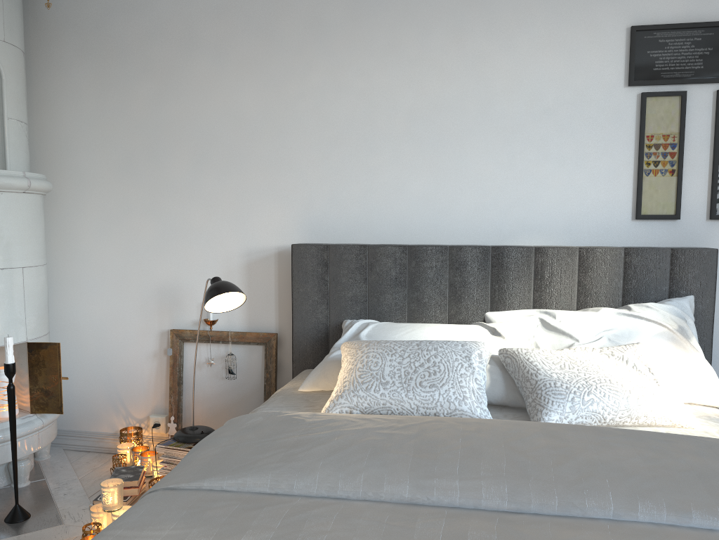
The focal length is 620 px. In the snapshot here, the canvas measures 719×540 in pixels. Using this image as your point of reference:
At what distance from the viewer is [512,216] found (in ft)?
8.65

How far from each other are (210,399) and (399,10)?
196 cm

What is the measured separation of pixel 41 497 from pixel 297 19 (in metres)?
2.30

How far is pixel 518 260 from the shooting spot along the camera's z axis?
8.16 feet

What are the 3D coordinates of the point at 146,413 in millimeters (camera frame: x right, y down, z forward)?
(-1049, 650, 3064)

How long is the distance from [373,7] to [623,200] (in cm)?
133

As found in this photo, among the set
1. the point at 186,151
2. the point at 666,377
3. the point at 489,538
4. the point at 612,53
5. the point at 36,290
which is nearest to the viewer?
the point at 489,538

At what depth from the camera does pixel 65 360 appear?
123 inches

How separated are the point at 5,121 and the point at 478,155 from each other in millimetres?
1971

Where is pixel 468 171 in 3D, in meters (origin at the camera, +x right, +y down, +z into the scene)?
(0.47, -0.47, 2.65)

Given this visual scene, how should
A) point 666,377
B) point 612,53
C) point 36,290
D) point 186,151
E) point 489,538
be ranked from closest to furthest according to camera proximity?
point 489,538, point 666,377, point 612,53, point 36,290, point 186,151

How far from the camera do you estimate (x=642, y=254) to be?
2395 millimetres

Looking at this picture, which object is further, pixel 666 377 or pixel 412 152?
pixel 412 152

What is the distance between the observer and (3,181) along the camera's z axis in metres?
2.48

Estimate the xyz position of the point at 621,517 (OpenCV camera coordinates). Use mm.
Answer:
(527, 474, 1251)

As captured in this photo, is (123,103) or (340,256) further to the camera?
(123,103)

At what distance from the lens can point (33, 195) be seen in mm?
2674

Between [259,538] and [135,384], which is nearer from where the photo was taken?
[259,538]

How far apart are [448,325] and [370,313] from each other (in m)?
0.37

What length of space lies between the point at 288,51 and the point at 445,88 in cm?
72

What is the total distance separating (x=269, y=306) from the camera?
2.89m

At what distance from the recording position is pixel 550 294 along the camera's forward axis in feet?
8.12

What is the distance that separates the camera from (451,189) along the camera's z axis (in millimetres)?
2674
